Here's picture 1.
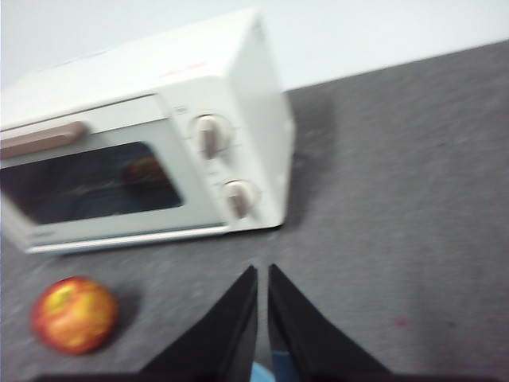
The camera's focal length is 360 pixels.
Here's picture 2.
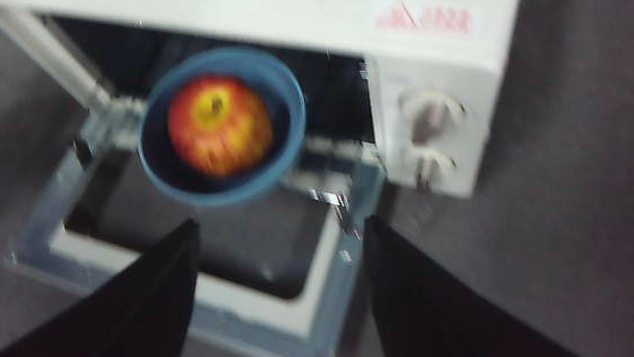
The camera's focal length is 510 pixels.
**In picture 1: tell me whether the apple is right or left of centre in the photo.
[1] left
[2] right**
[1]

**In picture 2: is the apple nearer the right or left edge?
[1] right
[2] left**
[2]

